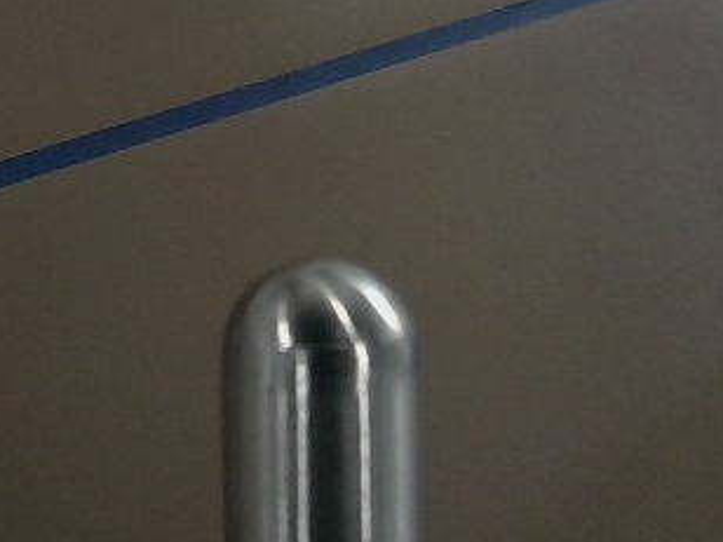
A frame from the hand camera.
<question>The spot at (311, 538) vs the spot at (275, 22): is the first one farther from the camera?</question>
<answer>nope</answer>
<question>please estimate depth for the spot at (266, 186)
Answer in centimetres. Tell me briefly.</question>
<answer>About 40.3 centimeters from the camera.</answer>
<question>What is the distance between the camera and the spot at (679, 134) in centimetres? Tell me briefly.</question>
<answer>Looks like 44.7 centimeters.</answer>
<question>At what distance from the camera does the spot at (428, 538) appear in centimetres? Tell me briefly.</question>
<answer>Around 38.4 centimeters.</answer>
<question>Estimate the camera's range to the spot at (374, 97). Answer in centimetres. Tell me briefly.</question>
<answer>Roughly 42.2 centimeters from the viewpoint.</answer>
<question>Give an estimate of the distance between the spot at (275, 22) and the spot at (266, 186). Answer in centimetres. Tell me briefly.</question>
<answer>Approximately 6.9 centimeters.</answer>
